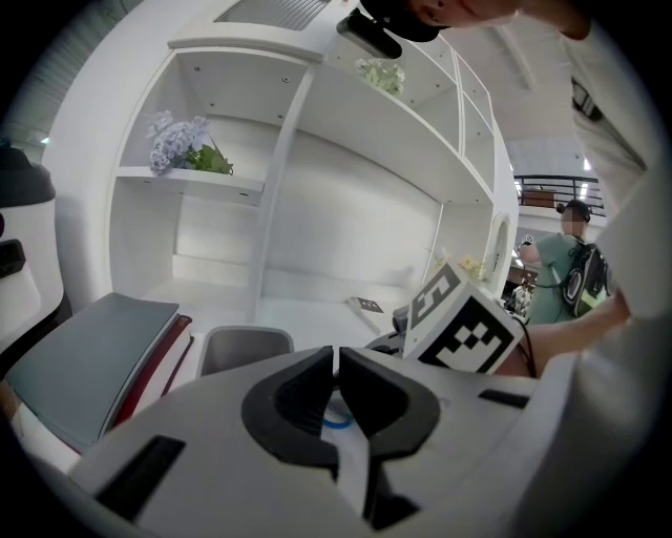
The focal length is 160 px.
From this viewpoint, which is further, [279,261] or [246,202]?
[279,261]

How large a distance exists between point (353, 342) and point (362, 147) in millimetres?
539

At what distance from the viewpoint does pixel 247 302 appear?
0.22 metres

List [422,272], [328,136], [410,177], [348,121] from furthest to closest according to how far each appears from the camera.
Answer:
1. [422,272]
2. [410,177]
3. [328,136]
4. [348,121]

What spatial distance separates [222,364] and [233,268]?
0.33 m

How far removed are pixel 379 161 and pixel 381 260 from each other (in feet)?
1.16

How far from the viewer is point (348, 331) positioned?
1.213 feet

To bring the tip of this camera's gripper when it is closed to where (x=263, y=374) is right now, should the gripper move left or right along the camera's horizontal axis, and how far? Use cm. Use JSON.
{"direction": "left", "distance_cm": 4.3}

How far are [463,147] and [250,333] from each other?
0.63 m

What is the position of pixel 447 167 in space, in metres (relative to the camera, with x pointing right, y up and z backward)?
(0.332, 0.300, -0.366)

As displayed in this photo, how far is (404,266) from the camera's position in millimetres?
649

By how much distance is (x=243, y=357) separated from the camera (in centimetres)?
15.3

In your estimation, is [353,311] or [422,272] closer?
[353,311]

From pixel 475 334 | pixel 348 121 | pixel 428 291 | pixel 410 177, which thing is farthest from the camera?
pixel 410 177

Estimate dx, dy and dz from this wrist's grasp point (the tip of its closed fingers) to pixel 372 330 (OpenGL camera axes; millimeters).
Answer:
(88, -111, -289)

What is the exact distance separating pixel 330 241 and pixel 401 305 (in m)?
0.39

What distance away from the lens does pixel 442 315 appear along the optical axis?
0.08 metres

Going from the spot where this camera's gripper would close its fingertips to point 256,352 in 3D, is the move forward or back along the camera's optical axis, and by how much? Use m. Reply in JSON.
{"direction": "forward", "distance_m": 0.048}

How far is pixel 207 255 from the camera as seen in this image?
1.238ft

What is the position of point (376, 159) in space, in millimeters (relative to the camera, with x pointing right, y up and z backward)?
(134, 364, -457)

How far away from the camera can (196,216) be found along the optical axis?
342 millimetres

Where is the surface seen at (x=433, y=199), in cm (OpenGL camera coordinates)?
(44.3, 31.7, -62.3)

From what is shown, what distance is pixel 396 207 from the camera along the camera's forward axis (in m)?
0.56

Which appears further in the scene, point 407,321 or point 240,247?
point 240,247

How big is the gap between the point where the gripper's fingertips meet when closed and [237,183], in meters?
0.23

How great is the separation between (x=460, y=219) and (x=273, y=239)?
730mm

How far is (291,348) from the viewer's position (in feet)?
0.51
